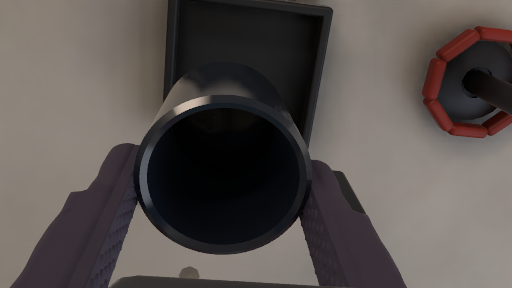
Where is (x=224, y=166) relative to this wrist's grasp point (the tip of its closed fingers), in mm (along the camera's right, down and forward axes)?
(-1, -1, 33)

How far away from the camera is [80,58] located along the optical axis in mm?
296

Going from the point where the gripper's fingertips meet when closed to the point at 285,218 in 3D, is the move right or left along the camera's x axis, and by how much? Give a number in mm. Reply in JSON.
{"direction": "right", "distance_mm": 22}

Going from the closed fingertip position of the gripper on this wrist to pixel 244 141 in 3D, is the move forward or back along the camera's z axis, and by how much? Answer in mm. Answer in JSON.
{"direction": "forward", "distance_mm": 29}

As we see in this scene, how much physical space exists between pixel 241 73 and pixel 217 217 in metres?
0.053

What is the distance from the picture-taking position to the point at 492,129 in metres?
0.314

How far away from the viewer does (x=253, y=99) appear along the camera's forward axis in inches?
5.28

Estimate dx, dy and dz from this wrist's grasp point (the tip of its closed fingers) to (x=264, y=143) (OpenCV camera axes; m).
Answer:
(0.016, -0.011, 0.030)

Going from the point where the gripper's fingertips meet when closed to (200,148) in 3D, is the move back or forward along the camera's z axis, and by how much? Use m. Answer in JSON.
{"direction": "forward", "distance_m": 0.029}

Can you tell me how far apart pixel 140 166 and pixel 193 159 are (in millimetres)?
61

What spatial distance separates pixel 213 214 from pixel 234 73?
0.171 feet

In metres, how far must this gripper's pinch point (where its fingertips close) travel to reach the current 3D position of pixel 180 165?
0.026

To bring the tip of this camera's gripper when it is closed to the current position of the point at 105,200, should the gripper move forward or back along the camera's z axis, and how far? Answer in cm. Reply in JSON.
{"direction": "back", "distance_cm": 4.6}

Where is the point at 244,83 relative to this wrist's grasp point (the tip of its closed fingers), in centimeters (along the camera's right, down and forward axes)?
(0.9, -3.1, -1.6)

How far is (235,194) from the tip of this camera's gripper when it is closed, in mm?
18

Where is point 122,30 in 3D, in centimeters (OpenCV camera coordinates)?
(-8.5, -7.2, 29.1)

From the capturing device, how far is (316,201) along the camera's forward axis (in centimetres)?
13.9

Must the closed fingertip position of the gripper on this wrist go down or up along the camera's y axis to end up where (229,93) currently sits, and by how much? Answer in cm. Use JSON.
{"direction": "up", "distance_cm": 2.5}

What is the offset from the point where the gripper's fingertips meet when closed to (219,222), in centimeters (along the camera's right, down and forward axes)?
(-0.1, 1.8, -0.3)

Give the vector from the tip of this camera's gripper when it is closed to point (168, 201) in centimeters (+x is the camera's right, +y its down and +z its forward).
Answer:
(-1.8, 0.9, -1.0)
